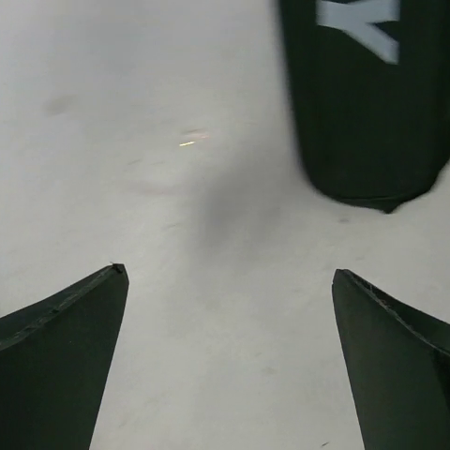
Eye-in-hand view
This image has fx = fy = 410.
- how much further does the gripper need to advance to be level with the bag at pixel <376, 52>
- 19.8 cm.
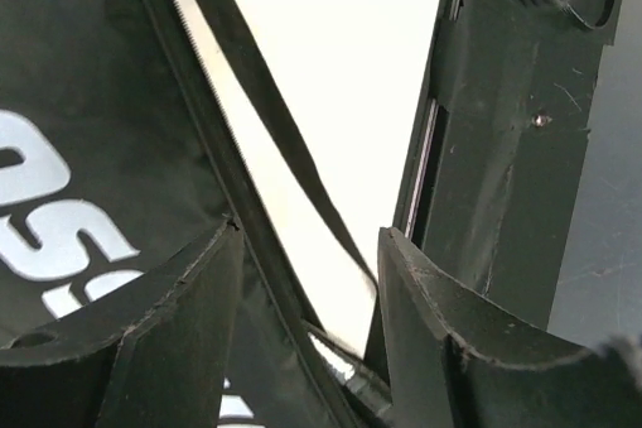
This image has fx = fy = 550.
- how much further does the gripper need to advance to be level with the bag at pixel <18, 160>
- 6.9 cm.
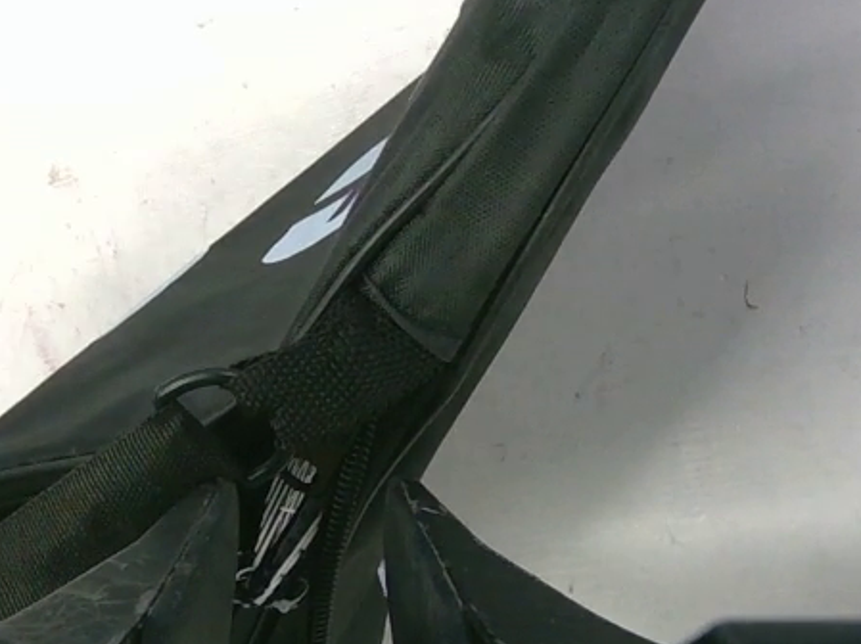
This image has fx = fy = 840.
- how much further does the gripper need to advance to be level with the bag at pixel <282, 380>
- 0.8 cm.
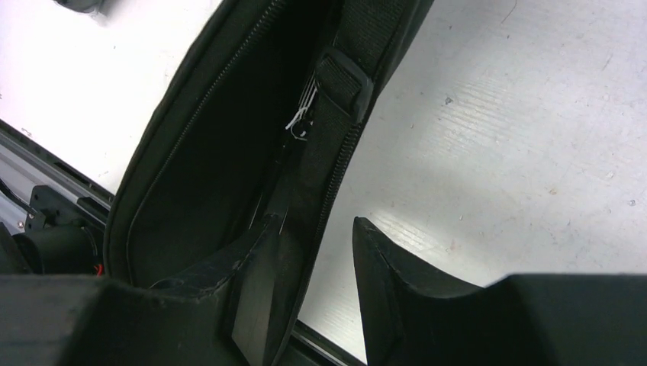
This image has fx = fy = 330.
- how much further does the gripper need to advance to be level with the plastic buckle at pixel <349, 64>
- 2.5 cm.
